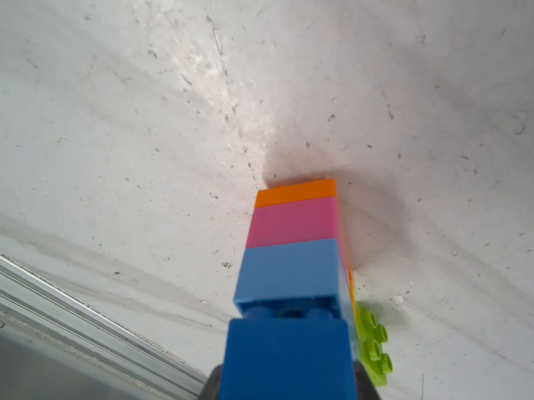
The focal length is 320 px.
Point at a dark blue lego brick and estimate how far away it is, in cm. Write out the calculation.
Position in the image: (286, 392)
Edge pixels: (222, 375), (353, 377)
Apparent span = √((353 - 222)² + (377 - 375)²) = 131 px
True span ≈ 3.0 cm
Distance from the camera = focal length × true span / apparent span = 320 × 3.0 / 131 = 7.3 cm
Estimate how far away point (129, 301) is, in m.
0.22
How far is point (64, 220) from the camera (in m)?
0.18
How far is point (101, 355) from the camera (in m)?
0.27
